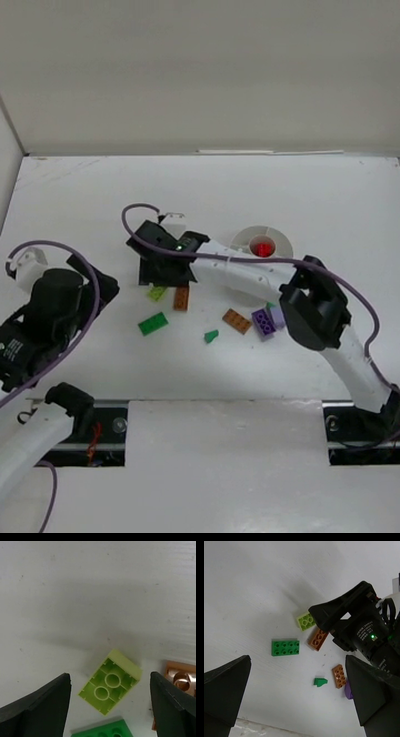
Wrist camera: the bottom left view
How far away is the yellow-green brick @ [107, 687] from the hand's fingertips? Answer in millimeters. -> 28 millimeters
